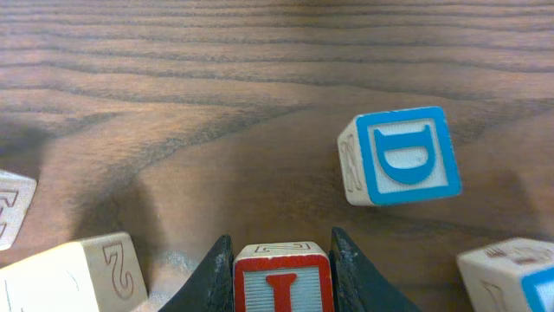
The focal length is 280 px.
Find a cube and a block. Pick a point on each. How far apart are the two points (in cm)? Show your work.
Cube: pixel (281, 276), depth ≈ 8.0 cm
Block: pixel (399, 167), depth ≈ 9.1 cm
Difference across the image ≈ 4.9 cm
Depth difference = 9.1 - 8.0 = 1.1 cm
Total distance = √(difference across the image² + depth difference²) = √(4.9² + 1.1²) = 5.0 cm
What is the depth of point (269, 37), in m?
0.135
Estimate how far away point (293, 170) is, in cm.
12.3
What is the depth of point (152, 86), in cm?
13.0
